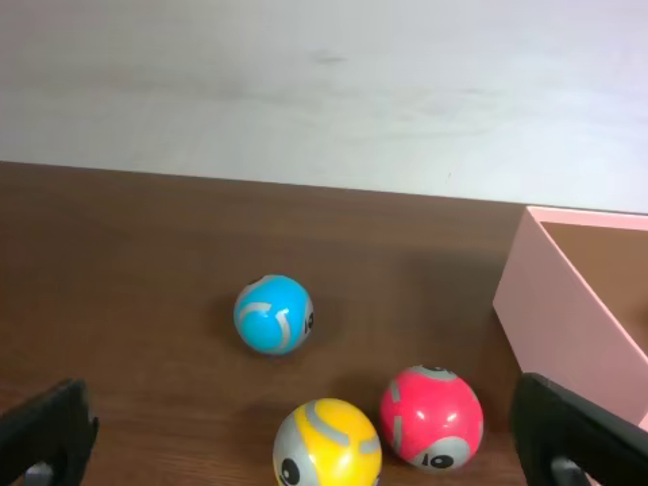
What distance is point column 323, row 227 from the camera at? Answer: 53.3 cm.
i need the depth for point column 242, row 33 Answer: 55.0 cm.
Would you say point column 101, row 456 is behind point column 276, row 343, depth-wise, from the camera's view? Write 1 for yes and 0 for no. Answer: 0
Let me check the distance from point column 276, row 343 to point column 243, row 330. Answer: 2.6 cm.
How far does point column 566, row 370 lie from the point of view of this shot? Answer: 28.9 cm.
